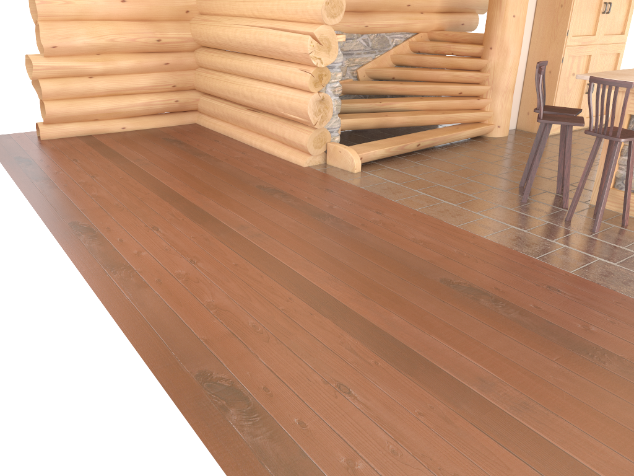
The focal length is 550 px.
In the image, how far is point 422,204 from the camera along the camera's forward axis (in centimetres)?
556

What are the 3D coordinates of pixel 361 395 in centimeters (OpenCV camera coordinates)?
(23, 81, 285)

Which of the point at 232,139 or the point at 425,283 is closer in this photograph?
the point at 425,283

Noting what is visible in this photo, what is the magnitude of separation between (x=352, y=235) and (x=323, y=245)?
0.35 metres

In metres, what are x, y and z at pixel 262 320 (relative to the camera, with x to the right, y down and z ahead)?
(-0.34, 0.53, 3.49)

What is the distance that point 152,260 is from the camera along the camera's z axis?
14.0 feet

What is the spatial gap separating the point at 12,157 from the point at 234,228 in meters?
3.80

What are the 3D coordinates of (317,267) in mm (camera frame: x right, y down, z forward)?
(7, 225, 4201)

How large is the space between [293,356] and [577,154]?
600 centimetres

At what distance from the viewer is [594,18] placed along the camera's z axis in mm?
8296

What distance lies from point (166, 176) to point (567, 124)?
13.9ft

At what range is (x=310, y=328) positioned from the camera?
11.2 ft

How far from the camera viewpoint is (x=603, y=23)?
27.6 feet

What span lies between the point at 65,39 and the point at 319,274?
5562mm

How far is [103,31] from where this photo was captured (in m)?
7.64

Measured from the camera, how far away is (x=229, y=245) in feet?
14.9

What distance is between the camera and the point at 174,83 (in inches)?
336

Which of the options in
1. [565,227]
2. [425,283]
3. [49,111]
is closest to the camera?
[425,283]

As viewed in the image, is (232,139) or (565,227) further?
(232,139)

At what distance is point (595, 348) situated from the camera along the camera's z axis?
10.7 ft

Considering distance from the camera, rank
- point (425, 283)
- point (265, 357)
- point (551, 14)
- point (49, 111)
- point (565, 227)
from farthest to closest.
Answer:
point (551, 14) > point (49, 111) > point (565, 227) > point (425, 283) > point (265, 357)

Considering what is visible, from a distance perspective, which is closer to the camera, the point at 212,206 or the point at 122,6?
the point at 212,206

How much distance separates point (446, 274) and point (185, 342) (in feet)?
6.52
